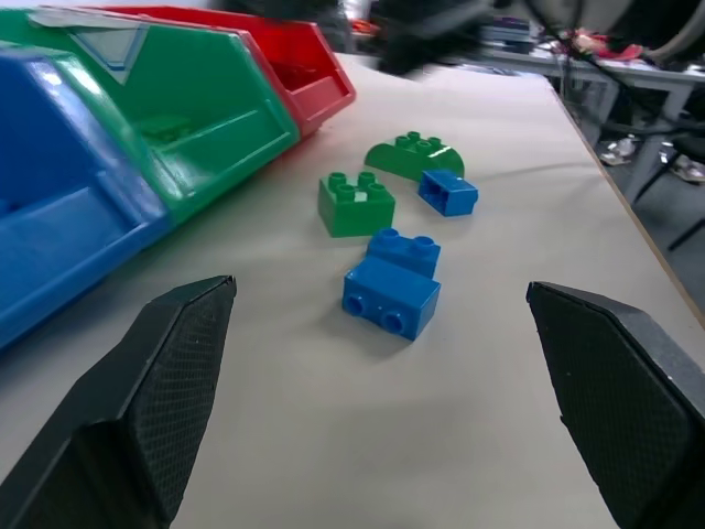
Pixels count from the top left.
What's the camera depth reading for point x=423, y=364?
Around 15.5cm.
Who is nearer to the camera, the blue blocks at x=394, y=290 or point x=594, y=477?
Point x=594, y=477 is in front.
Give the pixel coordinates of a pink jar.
This photo doesn't show any pink jar.
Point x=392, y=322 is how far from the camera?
16.4cm, roughly.
